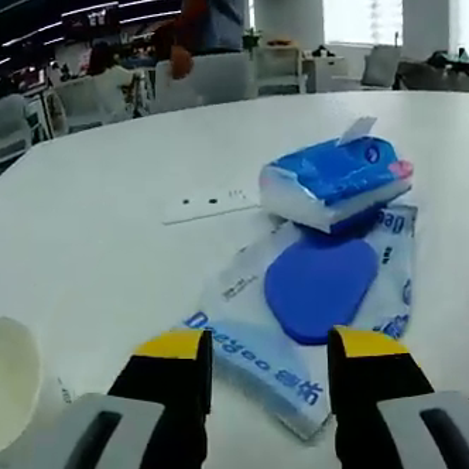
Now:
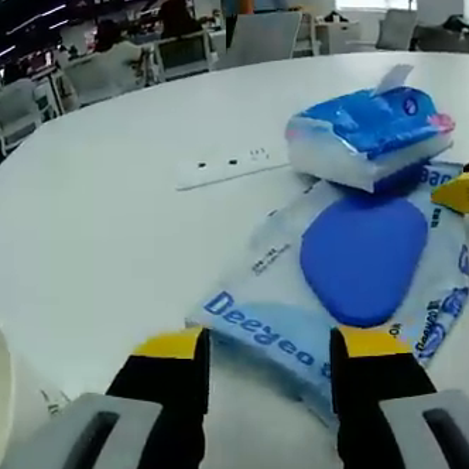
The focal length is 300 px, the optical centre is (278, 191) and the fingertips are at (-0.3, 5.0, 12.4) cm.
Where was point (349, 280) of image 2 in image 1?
[305, 307]
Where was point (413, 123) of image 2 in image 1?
[372, 171]
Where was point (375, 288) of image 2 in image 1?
[326, 314]
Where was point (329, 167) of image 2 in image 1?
[294, 210]
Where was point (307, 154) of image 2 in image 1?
[275, 199]
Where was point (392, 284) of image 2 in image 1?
[341, 311]
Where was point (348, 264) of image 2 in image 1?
[304, 294]
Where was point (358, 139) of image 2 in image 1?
[318, 187]
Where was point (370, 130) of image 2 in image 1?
[331, 179]
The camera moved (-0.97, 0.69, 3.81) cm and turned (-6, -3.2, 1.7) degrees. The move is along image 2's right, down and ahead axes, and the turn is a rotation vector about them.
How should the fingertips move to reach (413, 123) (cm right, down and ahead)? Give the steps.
Match in image 1: (372, 171)
Lens distortion: too large to triangulate
Estimated depth ~ 23.4 cm
Right of the camera ~ 11.6 cm
Down from the camera ~ -5.9 cm
From the fingertips = (right, down, depth) - fingertips = (11.6, -5.9, 23.4) - (-0.3, 5.0, 12.4) = (11.9, -10.9, 11.0) cm
Between the fingers? no
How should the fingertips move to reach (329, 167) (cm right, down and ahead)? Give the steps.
Match in image 1: (294, 210)
Lens distortion: small
Without the rotation = (294, 210) rotated by (6, 3.2, -1.7) degrees = (311, 178)
Shift in x = 311 - 329 = -18 px
Pixels from centre = 311 - 278 = 33 px
Depth = (focal length * move right - pixels from centre * move ahead) / shift = (300 * (-0.97) - 33 * 3.81) / (-18) = (-291 - 125.73) / (-18) = -416.73 / (-18) = 23.2 cm
Right of the camera = (x - centre x) * depth / focal length = (329 - 278) * 23.2 / 300 = 3.9 cm
Down from the camera = (y - centre y) * depth / focal length = (167 - 191) * 23.2 / 300 = -1.9 cm
From the fingertips = (right, down, depth) - fingertips = (3.9, -1.9, 23.2) - (-0.3, 5.0, 12.4) = (4.2, -6.9, 10.8) cm
Between the fingers? no
